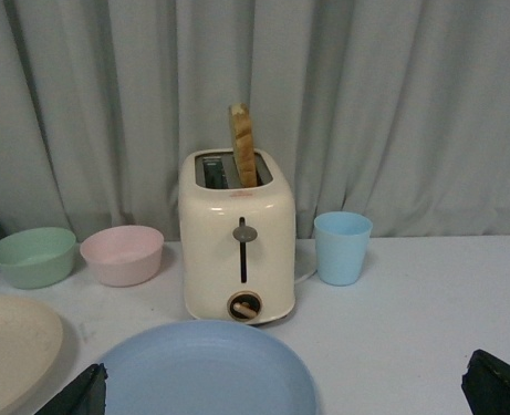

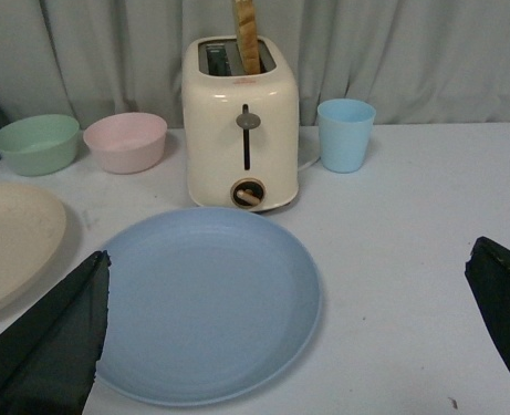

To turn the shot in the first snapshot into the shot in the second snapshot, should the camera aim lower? yes
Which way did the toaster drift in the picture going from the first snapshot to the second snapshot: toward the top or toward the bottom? toward the top
